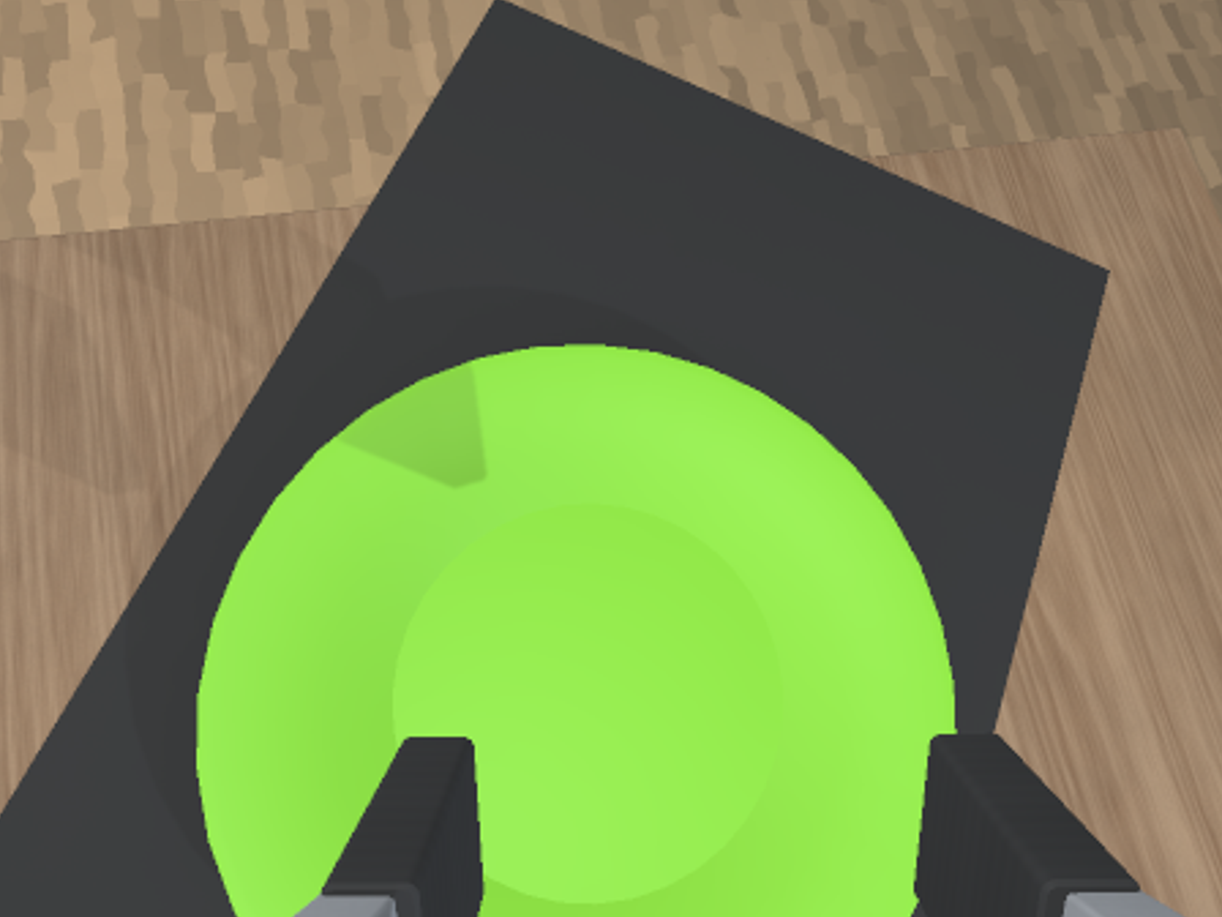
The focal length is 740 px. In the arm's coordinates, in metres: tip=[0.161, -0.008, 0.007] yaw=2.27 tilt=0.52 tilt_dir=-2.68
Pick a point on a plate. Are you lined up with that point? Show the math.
Plate: at (612, 708)
Going straight down, the gripper lands at: (631, 780)
Offset right in the picture ≈ -0.005 m
Offset up in the picture ≈ 0.016 m
Picture right, in the arm's axes = (cos(yaw), sin(yaw)) = (cos(2.27), sin(2.27)) = (-0.644, 0.765)
Picture up, in the arm's axes = (-sin(yaw), cos(yaw)) = (-0.765, -0.644)
Move = offset right · picture right + offset up · picture up = -0.005 · (-0.644, 0.765) + 0.016 · (-0.765, -0.644) = (-0.009, -0.014) m
Target = tip + move = (0.161, -0.008) + (-0.009, -0.014) = (0.152, -0.022) m
Length of the move = √((-0.009)² + (-0.014)²) = 0.017 m
Lined up (within 0.02 m)? 0.017 < 0.02, so yes
